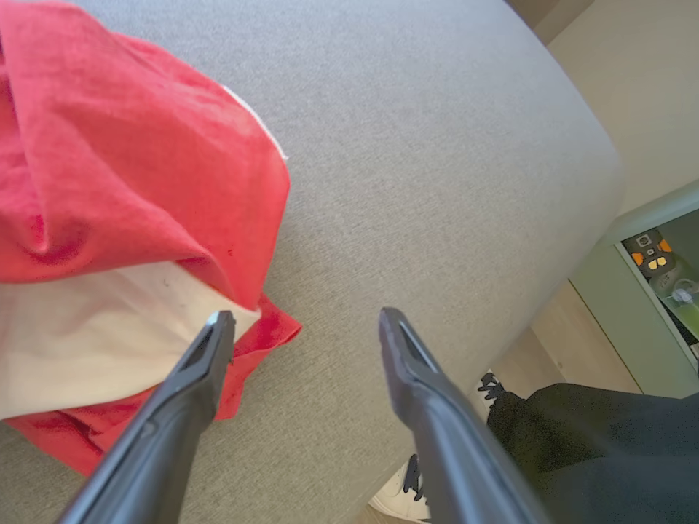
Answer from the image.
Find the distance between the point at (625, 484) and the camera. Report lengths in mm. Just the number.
456

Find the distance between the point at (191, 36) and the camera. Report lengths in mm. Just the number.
294

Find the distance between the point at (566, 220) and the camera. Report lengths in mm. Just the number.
473

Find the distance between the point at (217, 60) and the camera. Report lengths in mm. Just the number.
291

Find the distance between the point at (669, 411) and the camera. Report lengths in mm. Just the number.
615

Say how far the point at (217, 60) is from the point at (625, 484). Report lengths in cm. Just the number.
63.8

